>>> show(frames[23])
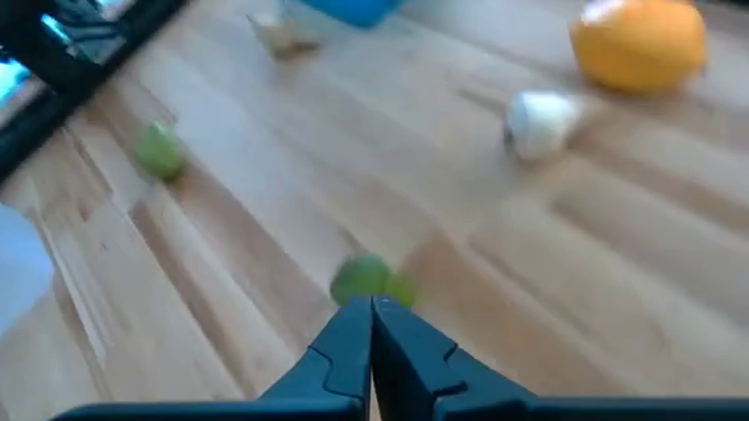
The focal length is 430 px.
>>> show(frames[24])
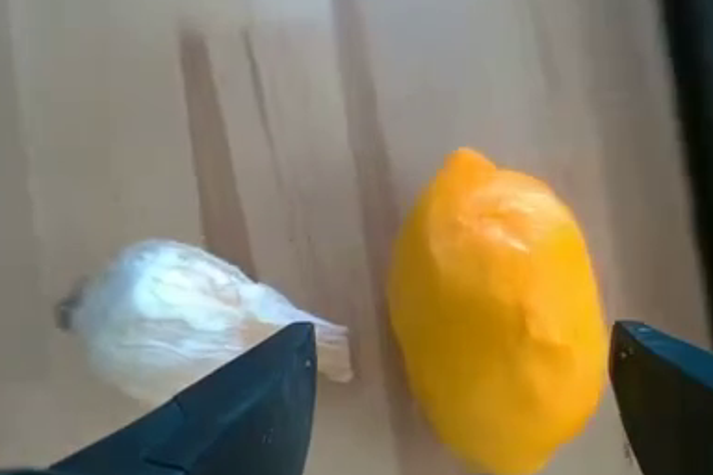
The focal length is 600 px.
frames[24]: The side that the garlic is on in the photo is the left.
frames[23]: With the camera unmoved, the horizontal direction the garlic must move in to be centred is left.
